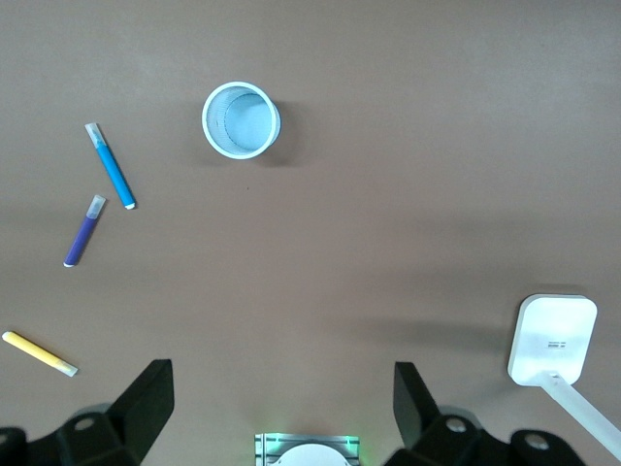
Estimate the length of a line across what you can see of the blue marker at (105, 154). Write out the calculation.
Actual size ≈ 13.5 cm
Edge pixels: (89, 123), (132, 208)
Size in pixels = √((132 - 89)² + (208 - 123)²) = 95 px
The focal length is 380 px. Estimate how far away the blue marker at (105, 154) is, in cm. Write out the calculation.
Depth = focal length × actual size / size in pixels = 380 × 13.5 / 95 = 54.0 cm
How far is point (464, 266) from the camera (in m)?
0.600
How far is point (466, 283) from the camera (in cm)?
60.8
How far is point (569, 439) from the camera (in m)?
0.689
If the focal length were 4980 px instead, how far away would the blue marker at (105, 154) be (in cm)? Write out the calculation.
Depth = focal length × actual size / size in pixels = 4980 × 13.5 / 95 = 707.7 cm
